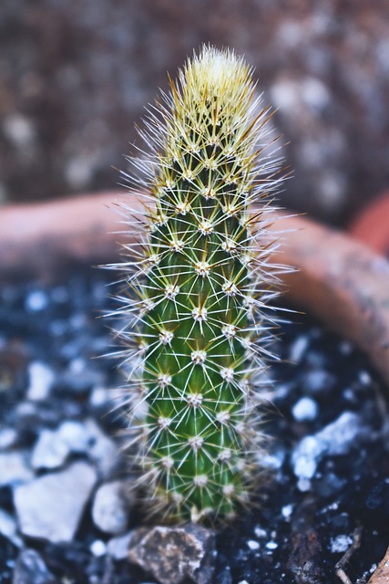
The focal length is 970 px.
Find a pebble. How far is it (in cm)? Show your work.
Position in the image: (56, 503)
Opposite edges: (22, 532), (93, 468)
Apparent span = √((93 − 22)² + (532 − 468)²) = 96 px
Physical span ≈ 1.9 cm
Distance from the camera = focal length × physical span / apparent span = 970 × 1.9 / 96 = 19.2 cm
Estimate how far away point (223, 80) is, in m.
0.154
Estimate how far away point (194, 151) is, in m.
0.157
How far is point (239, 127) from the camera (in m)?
0.158
